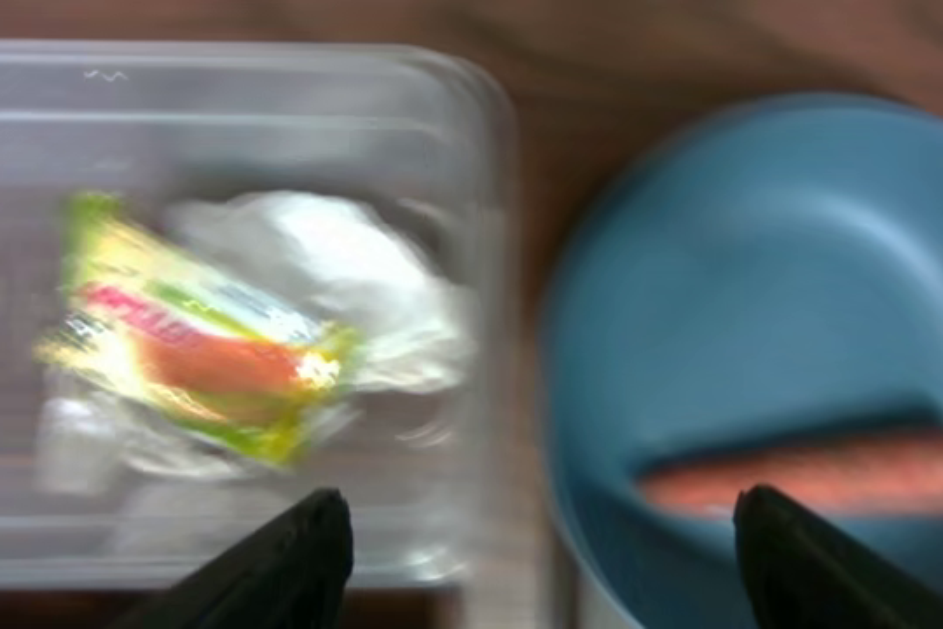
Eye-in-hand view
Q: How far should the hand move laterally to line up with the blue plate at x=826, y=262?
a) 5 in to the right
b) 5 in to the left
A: a
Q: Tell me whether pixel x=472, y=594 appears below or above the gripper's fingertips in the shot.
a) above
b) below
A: b
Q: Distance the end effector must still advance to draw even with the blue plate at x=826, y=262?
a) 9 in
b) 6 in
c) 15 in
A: b
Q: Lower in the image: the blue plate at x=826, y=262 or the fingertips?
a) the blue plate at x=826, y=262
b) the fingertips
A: b
